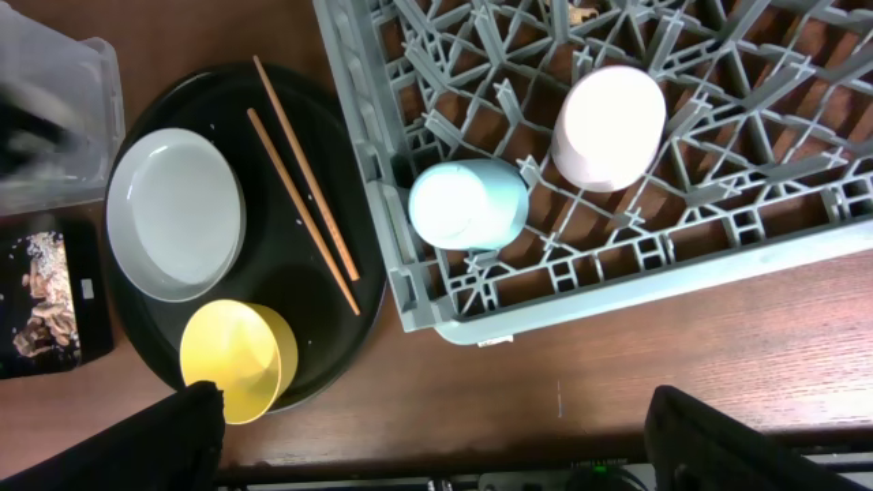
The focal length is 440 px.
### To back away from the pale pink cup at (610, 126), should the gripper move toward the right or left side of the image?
Left.

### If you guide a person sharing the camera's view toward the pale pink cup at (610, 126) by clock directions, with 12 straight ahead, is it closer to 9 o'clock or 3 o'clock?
3 o'clock.

